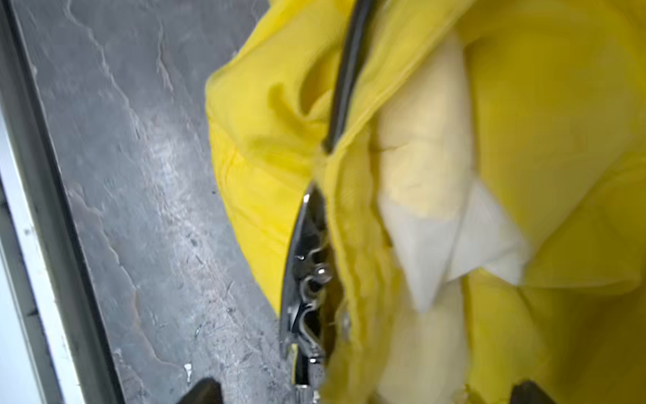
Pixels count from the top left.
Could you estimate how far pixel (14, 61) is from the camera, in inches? Approx. 9in.
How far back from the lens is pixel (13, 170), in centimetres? Approx. 22cm.
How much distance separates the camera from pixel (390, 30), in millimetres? Approx. 114mm.
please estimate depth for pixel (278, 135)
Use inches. Approx. 6in.
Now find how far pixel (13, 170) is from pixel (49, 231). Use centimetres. Approx. 3cm.
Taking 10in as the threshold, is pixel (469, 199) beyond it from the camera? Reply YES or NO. NO.
